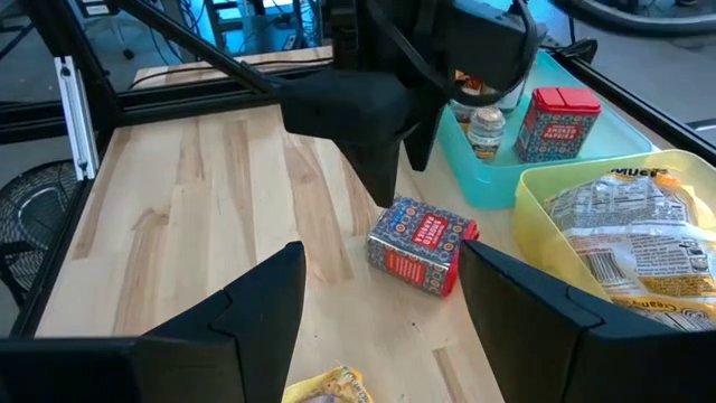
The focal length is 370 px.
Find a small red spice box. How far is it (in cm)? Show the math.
Pixel: (565, 108)
Endpoints: (526, 115), (586, 136)
Size in pixels = sqrt((586 - 526)^2 + (136 - 115)^2) = 64 px
True size: about 7.0 cm
Depth = focal length * true size / size in pixels = 370 * 7.0 / 64 = 40.5 cm
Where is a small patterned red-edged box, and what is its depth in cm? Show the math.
Pixel: (416, 235)
Endpoints: (402, 278), (436, 207)
Size in pixels = sqrt((436 - 402)^2 + (278 - 207)^2) = 79 px
True size: about 7.2 cm
Depth = focal length * true size / size in pixels = 370 * 7.2 / 79 = 33.7 cm
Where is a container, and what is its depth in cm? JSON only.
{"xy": [545, 247], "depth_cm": 31.4}
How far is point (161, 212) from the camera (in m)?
0.402
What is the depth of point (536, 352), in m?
0.077
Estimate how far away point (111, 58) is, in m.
2.573
